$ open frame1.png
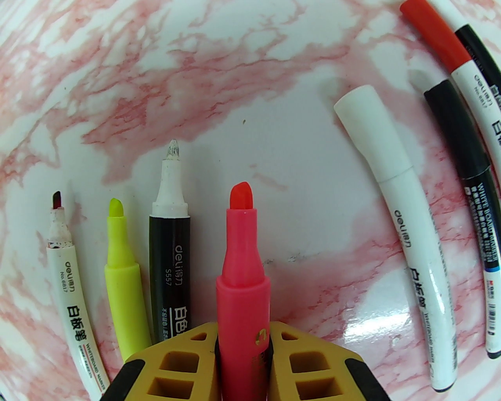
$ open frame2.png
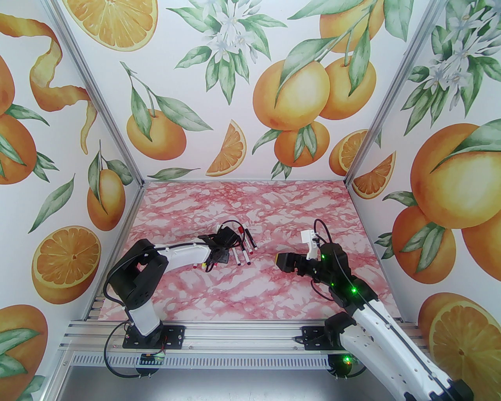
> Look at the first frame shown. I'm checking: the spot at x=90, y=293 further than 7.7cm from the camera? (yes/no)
yes
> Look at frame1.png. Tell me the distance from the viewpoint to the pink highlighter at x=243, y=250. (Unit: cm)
The pink highlighter at x=243, y=250 appears at a camera distance of 6.6cm.
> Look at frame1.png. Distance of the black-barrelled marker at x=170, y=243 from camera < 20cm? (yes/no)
yes
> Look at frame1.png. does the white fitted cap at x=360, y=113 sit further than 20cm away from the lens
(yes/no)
no
